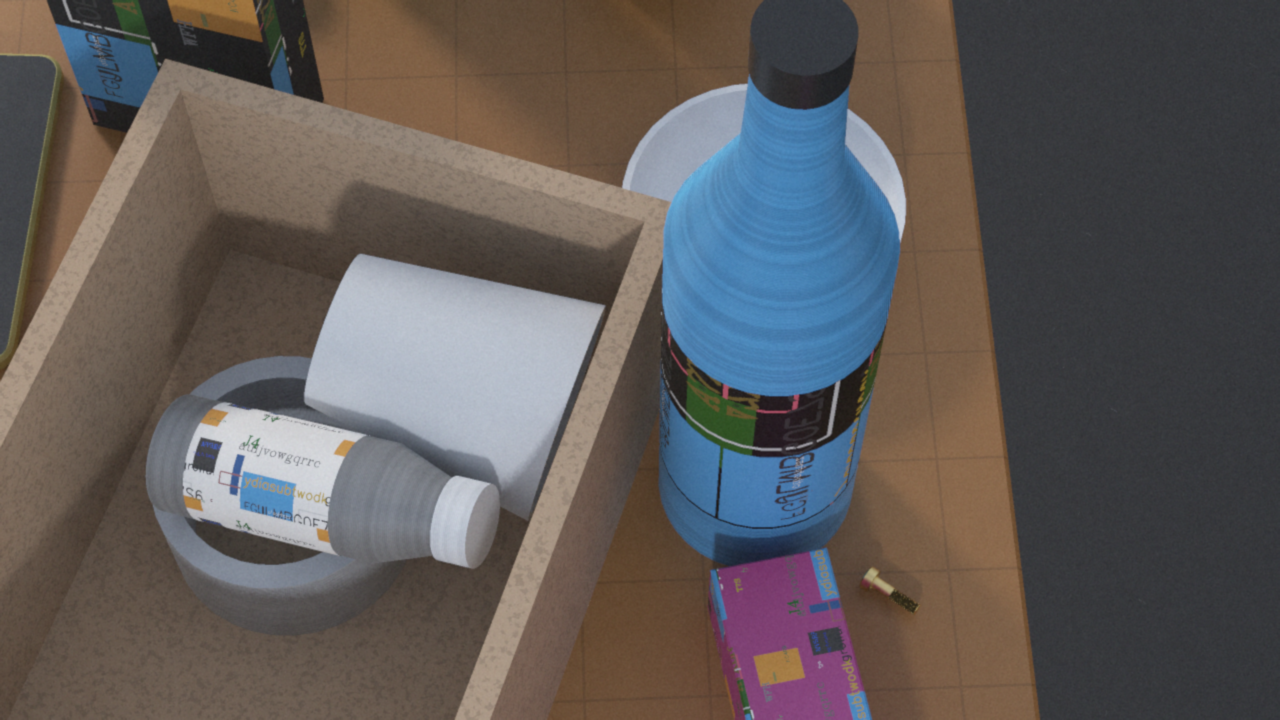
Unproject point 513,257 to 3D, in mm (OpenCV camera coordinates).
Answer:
(-48, -39, 885)

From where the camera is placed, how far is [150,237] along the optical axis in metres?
0.87

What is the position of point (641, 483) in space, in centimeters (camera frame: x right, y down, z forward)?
(0.1, 4.8, 91.4)

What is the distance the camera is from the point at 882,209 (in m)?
0.74

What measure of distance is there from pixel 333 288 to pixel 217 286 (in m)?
0.05

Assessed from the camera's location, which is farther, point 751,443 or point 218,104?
point 218,104

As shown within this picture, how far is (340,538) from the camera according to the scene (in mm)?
807

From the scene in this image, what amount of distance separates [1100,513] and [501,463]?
1162 mm

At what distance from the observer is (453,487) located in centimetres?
80.4

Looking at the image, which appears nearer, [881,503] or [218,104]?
[218,104]

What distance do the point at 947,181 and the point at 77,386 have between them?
368 mm

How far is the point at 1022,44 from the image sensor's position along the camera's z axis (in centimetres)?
210.6

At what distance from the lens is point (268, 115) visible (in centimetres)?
85.0

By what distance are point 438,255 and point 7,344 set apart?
180mm

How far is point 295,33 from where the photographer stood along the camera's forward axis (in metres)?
0.93

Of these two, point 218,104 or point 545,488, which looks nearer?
point 545,488

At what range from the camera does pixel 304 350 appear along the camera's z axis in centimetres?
93.7

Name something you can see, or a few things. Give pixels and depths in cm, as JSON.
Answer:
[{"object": "bottle", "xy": [315, 486], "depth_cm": 80.5}]
